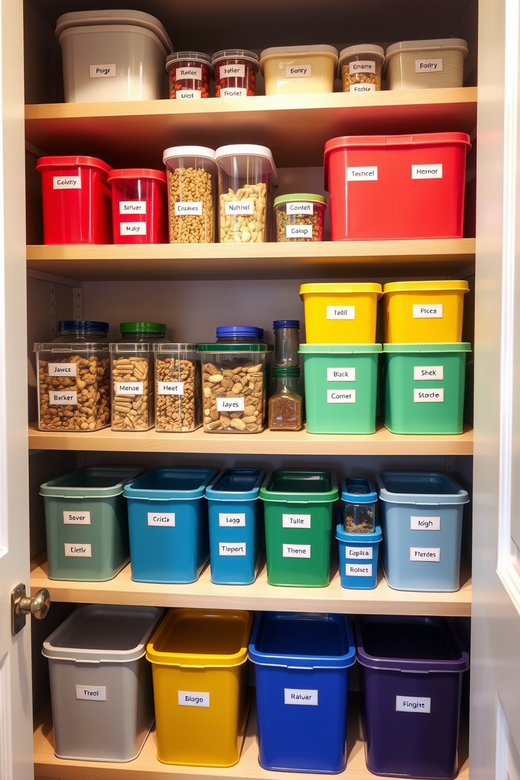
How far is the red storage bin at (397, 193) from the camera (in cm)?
135.9
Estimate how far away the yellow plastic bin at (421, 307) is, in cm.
138.0
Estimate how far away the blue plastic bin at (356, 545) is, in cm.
141.6
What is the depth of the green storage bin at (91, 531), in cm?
148.4
